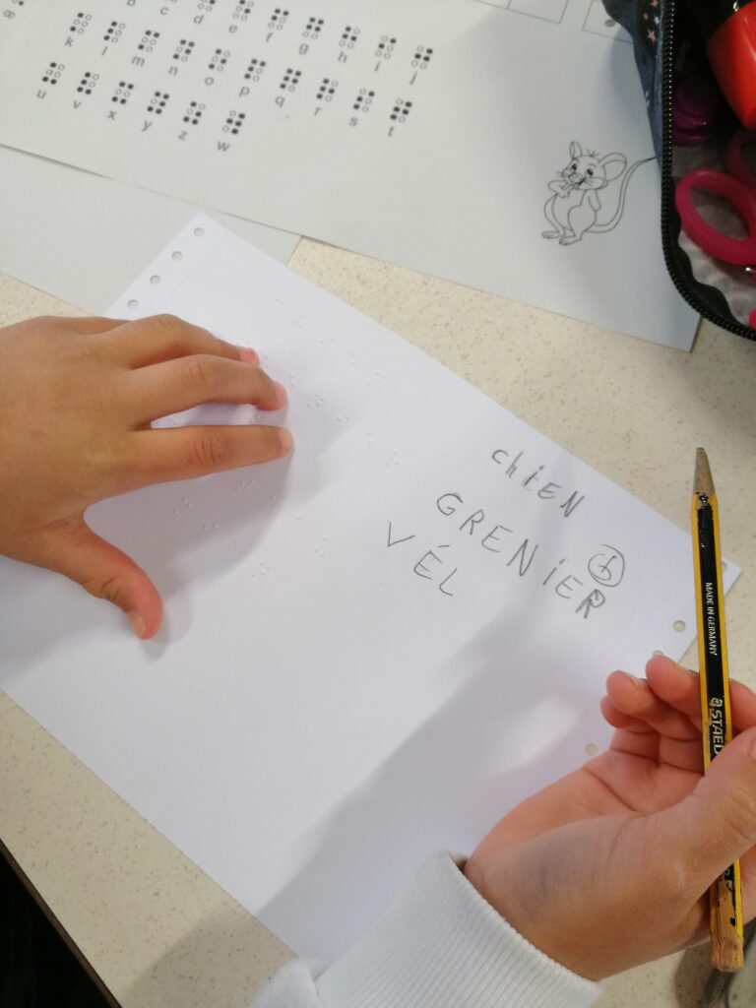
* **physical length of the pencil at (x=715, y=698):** 16.5 centimetres
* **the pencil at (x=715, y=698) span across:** 0.8 centimetres
